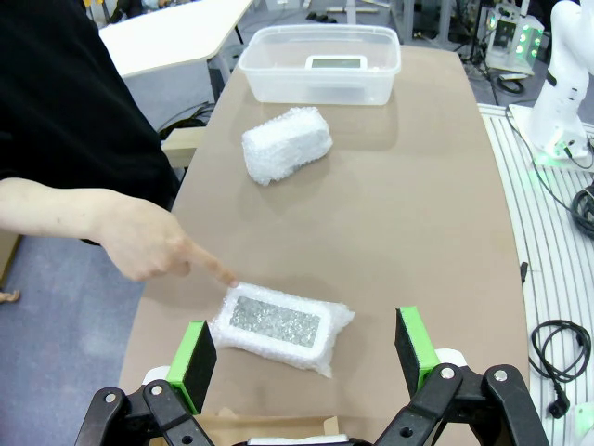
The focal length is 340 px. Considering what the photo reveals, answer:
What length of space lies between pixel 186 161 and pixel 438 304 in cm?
155.6

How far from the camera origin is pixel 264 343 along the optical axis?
39.1 centimetres

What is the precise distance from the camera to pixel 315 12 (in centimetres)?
283.9

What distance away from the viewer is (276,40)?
0.730 meters

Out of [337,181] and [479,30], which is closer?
[337,181]

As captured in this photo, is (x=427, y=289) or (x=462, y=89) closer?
(x=427, y=289)

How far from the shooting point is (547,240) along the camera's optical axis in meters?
0.611

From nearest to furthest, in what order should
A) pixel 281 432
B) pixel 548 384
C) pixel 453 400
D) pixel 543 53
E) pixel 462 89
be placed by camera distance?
pixel 453 400, pixel 281 432, pixel 548 384, pixel 462 89, pixel 543 53

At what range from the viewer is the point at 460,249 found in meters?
0.485

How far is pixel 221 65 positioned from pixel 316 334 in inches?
44.64

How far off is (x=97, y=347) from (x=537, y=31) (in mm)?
3553

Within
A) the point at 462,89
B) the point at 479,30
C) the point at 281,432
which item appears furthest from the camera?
the point at 479,30

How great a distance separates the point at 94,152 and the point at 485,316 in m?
0.694

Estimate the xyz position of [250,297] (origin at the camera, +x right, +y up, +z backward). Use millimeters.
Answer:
(-63, -88, -424)

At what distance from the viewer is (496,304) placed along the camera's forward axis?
431mm

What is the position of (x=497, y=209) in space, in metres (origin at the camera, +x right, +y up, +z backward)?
(0.342, 0.033, -0.513)

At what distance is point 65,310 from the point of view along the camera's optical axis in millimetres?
1519

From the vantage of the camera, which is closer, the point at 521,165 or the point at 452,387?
the point at 452,387

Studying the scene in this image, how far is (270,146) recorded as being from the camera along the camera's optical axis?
0.534 metres

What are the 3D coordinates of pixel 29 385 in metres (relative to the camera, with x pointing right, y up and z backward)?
(-1.510, -0.873, -1.296)

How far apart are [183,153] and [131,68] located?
74.3 cm

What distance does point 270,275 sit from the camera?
499 millimetres

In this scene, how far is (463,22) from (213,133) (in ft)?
7.489
